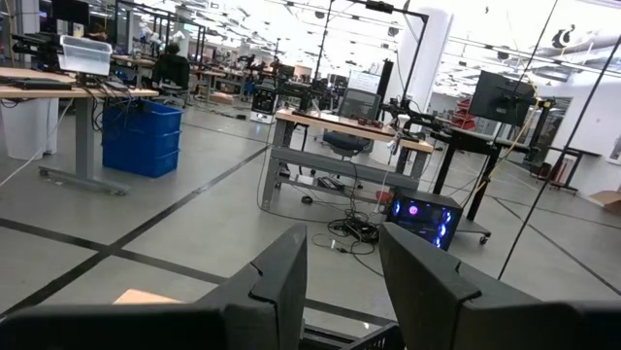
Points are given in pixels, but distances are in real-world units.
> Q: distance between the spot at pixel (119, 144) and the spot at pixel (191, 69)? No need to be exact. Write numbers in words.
Two hundred ninety centimetres
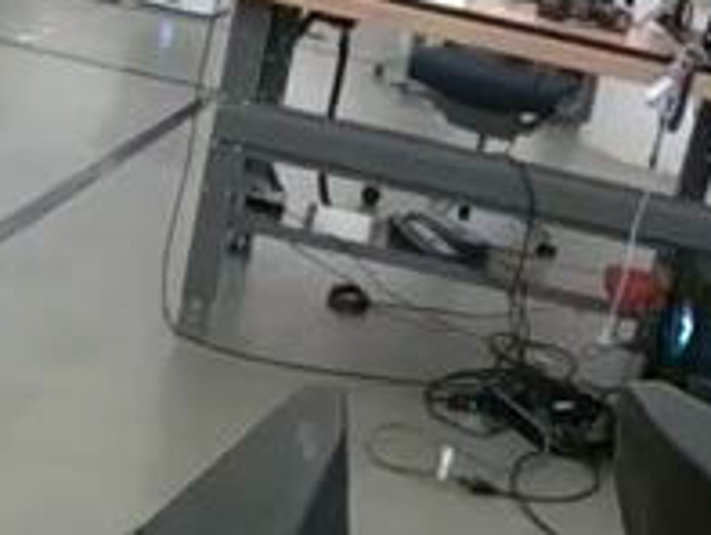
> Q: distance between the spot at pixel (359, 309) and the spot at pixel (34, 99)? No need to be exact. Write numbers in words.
One hundred seventy-nine centimetres
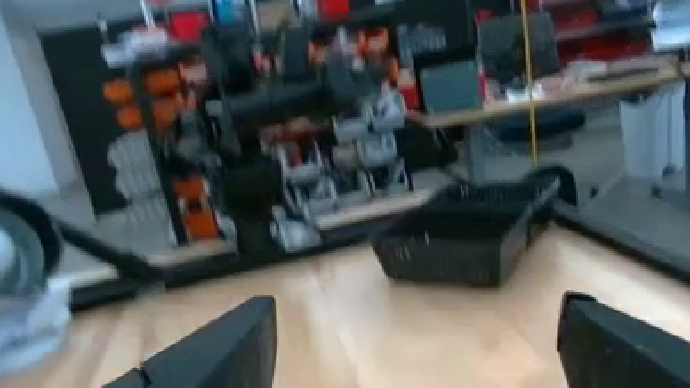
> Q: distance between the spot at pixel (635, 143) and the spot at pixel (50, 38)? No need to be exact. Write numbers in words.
Four hundred twenty centimetres
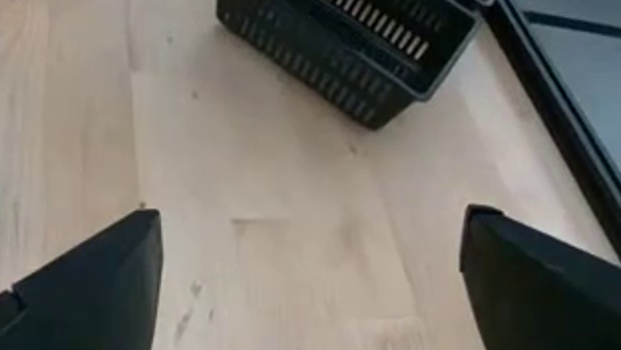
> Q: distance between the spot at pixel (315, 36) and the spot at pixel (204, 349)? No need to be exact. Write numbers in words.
Nineteen centimetres
